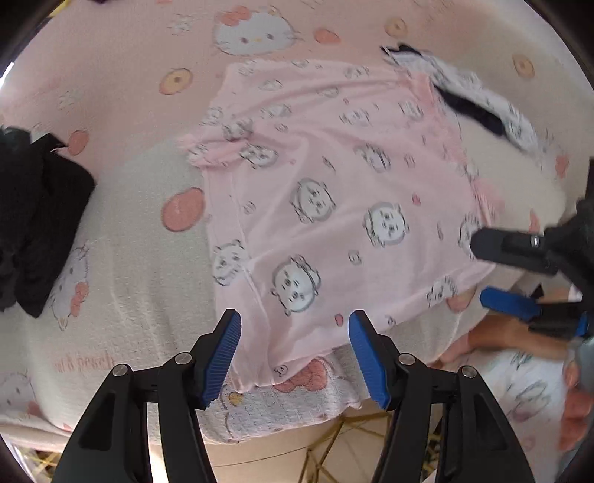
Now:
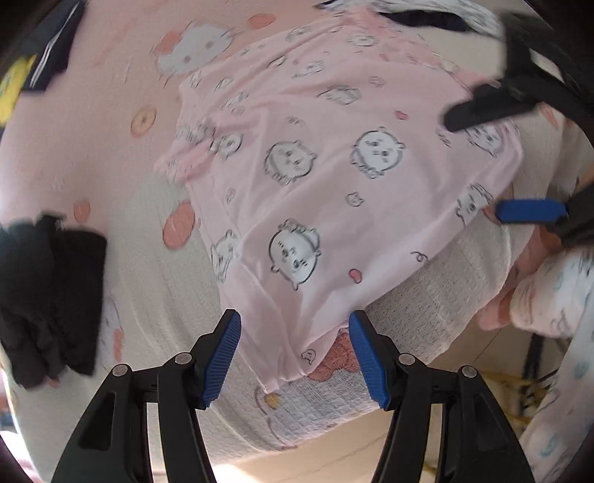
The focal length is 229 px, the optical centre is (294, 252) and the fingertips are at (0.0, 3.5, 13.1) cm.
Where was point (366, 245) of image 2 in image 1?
[353, 299]
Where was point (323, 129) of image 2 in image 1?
[349, 184]
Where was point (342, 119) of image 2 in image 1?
[367, 182]
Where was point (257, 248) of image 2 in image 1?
[266, 270]
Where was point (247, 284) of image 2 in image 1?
[249, 298]
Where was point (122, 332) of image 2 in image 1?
[87, 288]
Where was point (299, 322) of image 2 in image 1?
[283, 342]
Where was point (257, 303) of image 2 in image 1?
[254, 317]
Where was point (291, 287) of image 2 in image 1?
[284, 311]
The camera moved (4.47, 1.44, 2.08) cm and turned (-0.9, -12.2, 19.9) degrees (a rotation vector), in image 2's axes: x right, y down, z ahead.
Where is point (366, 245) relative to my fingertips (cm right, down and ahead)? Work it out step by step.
Same point in image 1: (353, 299)
Lens distortion: small
Corrected for the turn = (353, 299) rotated by (0.9, 12.2, -19.9) degrees = (421, 266)
Shift in x = 421 − 366 = 55 px
Pixels from centre = 421 − 294 = 127 px
Depth = (focal length × move right − pixels from centre × move ahead) ÷ shift = (229 × 4.47 − 127 × 2.08) ÷ 55 = (1023.63 − 264.16) ÷ 55 = 759.47 ÷ 55 = 13.8 cm
Right of the camera ≈ 4.5 cm
Down from the camera ≈ -0.4 cm
From the fingertips = (right, down, depth) − fingertips = (4.5, -0.4, 13.8) − (0.0, 3.5, 13.1) = (4.5, -3.9, 0.7) cm
If I closed now, would that point be between the fingertips? no
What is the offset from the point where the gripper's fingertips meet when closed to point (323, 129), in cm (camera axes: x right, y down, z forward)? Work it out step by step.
Same point in image 1: (349, 184)
Lens distortion: large, but it has little effect on this depth
Corrected for the turn = (349, 184) rotated by (0.9, 12.2, -19.9) degrees = (374, 151)
Shift in x = 374 − 323 = 51 px
Pixels from centre = 374 − 294 = 80 px
Depth = (focal length × move right − pixels from centre × move ahead) ÷ shift = (229 × 4.47 − 80 × 2.08) ÷ 51 = (1023.63 − 166.4) ÷ 51 = 857.23 ÷ 51 = 16.8 cm
Right of the camera ≈ 2.3 cm
Down from the camera ≈ -10.1 cm
From the fingertips = (right, down, depth) − fingertips = (2.3, -10.1, 16.8) − (0.0, 3.5, 13.1) = (2.3, -13.6, 3.7) cm
If I closed now, would that point be between the fingertips? no
